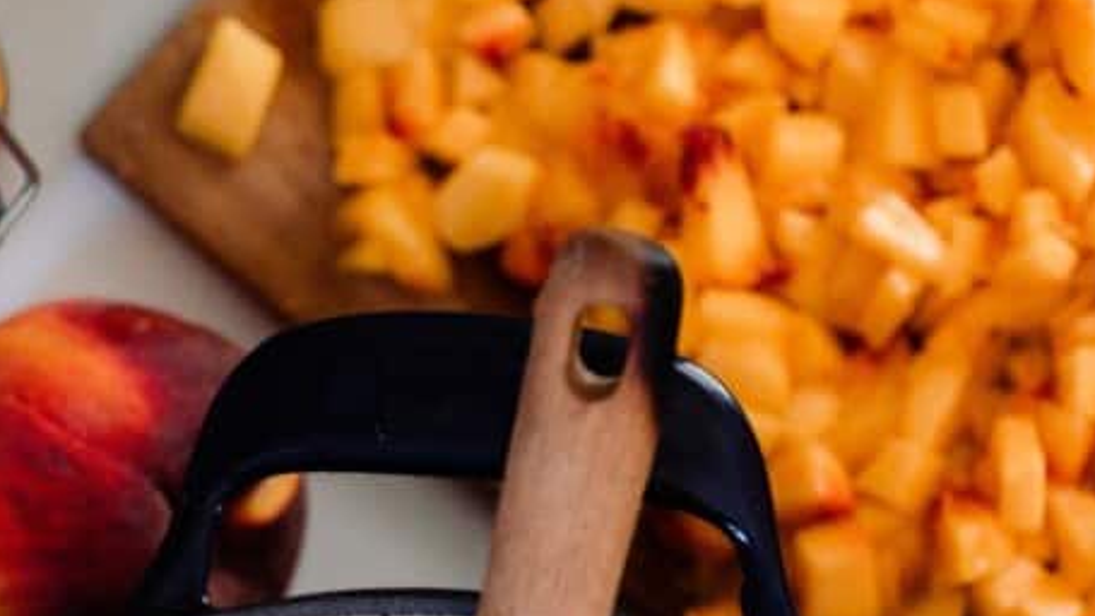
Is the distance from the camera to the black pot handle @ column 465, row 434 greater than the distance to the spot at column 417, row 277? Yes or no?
No

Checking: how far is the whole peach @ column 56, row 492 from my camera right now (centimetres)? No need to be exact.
About 82 centimetres

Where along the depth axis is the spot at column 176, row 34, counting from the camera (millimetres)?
About 871 millimetres

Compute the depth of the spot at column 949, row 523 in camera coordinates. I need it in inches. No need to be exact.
About 33 inches

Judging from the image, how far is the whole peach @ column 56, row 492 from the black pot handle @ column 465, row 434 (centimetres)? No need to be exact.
About 12 centimetres

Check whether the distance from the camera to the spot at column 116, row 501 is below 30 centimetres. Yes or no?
No

